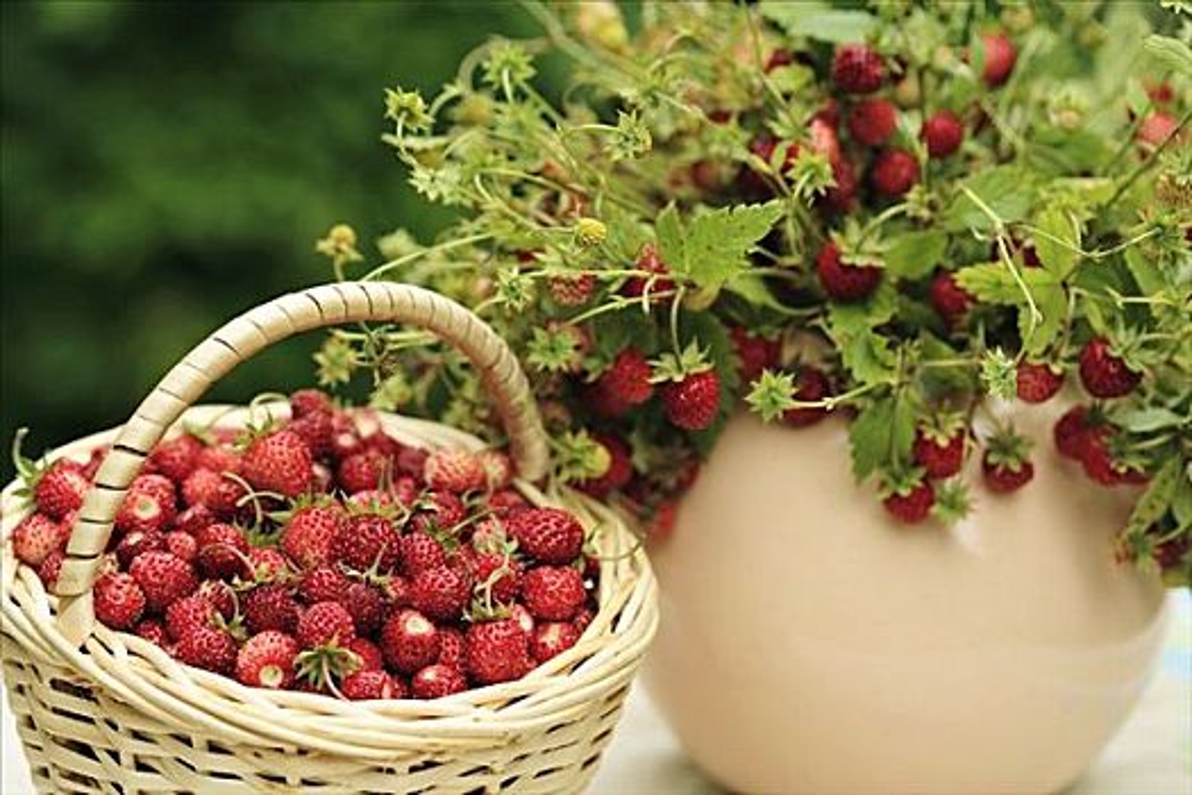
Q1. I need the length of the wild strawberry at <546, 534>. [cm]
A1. About 1.8cm.

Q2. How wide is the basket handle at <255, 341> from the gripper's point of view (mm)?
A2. About 98mm.

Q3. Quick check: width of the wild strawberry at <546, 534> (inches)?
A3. About 0.5in.

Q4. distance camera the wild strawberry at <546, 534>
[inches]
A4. About 31.0in.

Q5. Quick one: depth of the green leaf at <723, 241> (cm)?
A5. About 78.3cm.

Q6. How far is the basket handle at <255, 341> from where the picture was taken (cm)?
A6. About 74.8cm.

